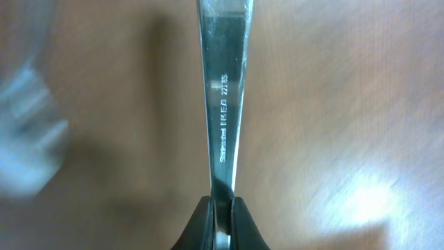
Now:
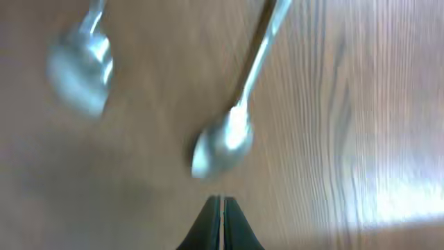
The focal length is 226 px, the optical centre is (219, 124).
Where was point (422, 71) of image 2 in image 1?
[335, 41]
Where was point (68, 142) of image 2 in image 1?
out of view
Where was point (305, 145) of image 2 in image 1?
[199, 137]
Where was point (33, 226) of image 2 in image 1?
out of view
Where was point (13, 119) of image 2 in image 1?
out of view
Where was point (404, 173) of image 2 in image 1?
[326, 171]
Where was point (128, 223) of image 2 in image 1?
out of view
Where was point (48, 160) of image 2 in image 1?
out of view
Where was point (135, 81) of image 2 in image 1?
out of view
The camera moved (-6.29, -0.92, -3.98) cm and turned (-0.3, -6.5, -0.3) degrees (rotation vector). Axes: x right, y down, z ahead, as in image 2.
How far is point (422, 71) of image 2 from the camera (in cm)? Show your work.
Match in image 1: (335, 41)
Lens distortion: small
With the camera's turn undone = (335, 41) rotated by (0.3, 6.5, 0.3) degrees = (370, 35)
Shift in x = 370 - 422 = -52 px
Pixels from centre = 370 - 219 = 151 px
Depth = (focal length * move right - pixels from centre * move ahead) / shift = (226 * (-6.29) - 151 * (-3.98)) / (-52) = (-1421.54 - (-600.98)) / (-52) = -820.56 / (-52) = 15.8 cm
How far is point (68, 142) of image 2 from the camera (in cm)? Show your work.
Match in image 1: out of view, so can't triangulate
Depth: about 17.3 cm
